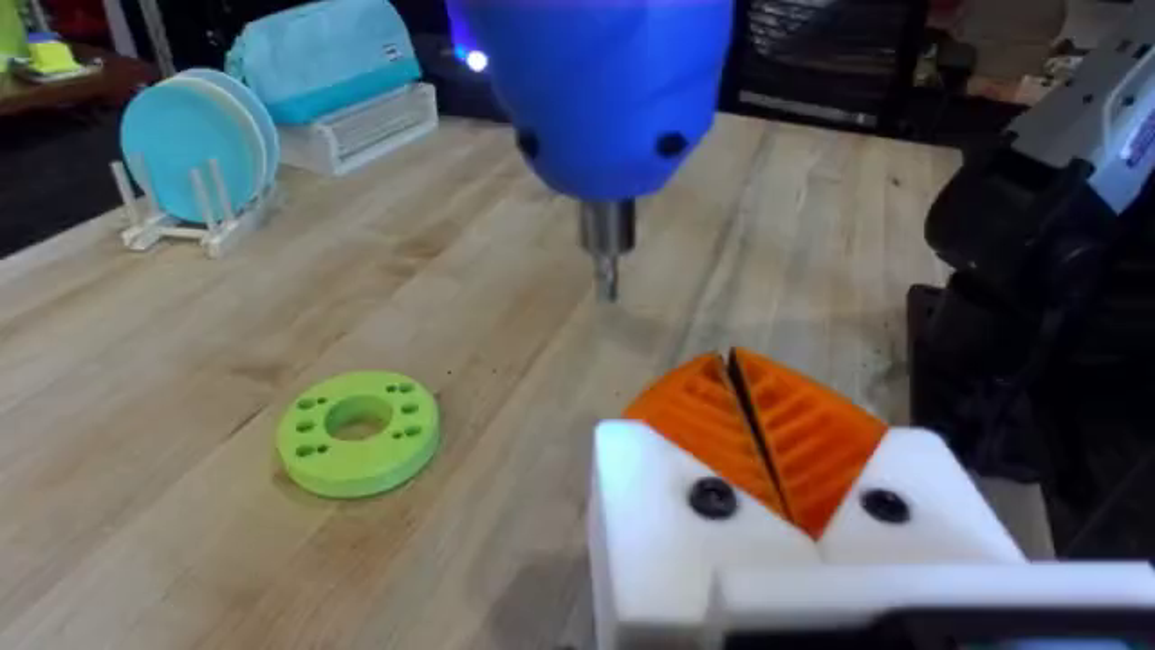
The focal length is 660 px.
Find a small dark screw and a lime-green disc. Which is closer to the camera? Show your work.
Small dark screw: at (711, 493), depth ≈ 11.9 cm
Lime-green disc: at (358, 430), depth ≈ 39.6 cm
Depths: 11.9 < 39.6
Answer: small dark screw
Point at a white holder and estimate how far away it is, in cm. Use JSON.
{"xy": [150, 226], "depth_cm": 57.0}
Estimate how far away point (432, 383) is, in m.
0.438
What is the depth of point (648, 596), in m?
0.099
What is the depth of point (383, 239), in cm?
59.6
